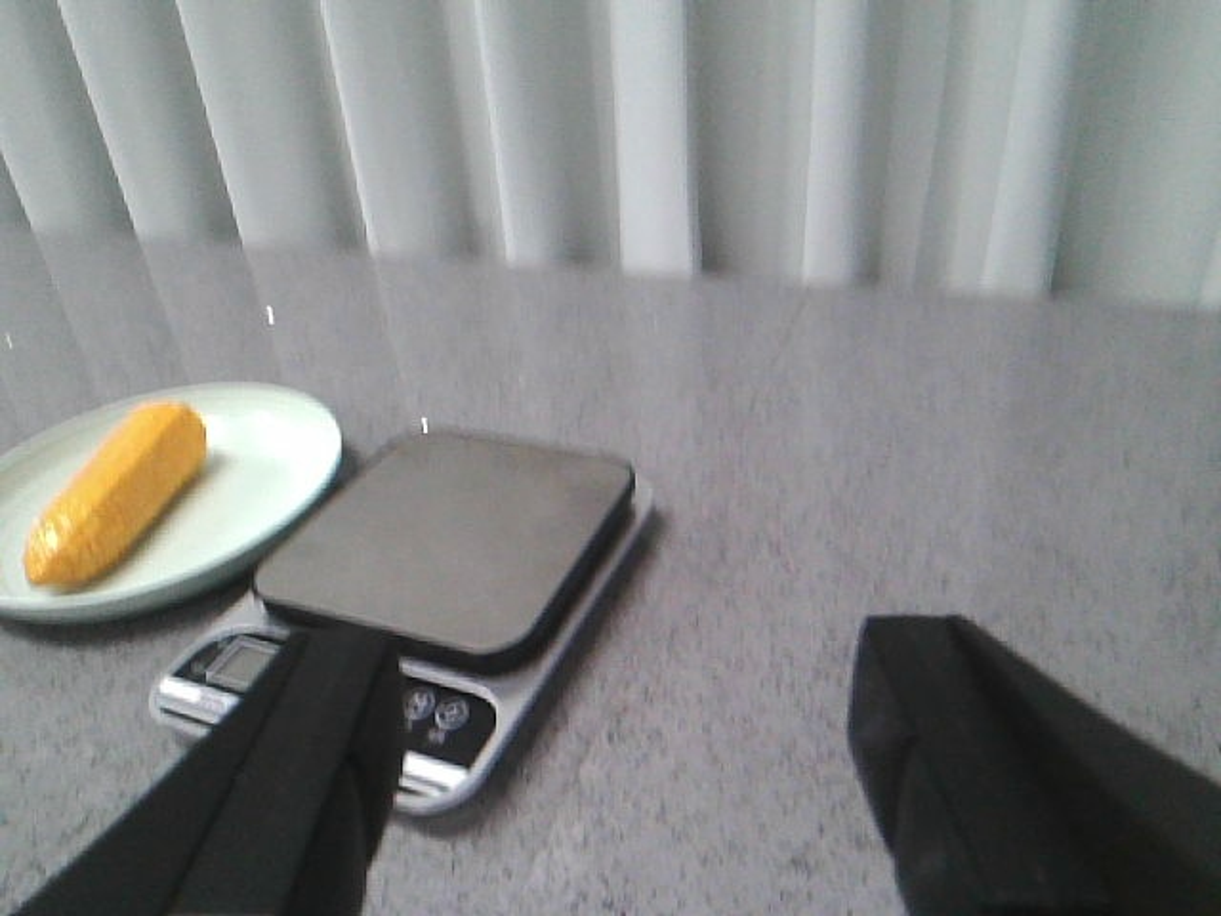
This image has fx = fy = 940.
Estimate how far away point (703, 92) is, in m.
0.700
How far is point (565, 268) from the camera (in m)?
0.770
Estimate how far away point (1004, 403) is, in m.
0.546
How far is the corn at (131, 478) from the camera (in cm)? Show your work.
Physical span ≈ 12.1 cm
Edge pixels: (41, 583), (192, 409)
Span in pixels = √((192 - 41)² + (583 - 409)²) = 230 px
Distance = focal length · physical span / span in pixels = 940 · 12.1 / 230 = 49.5 cm
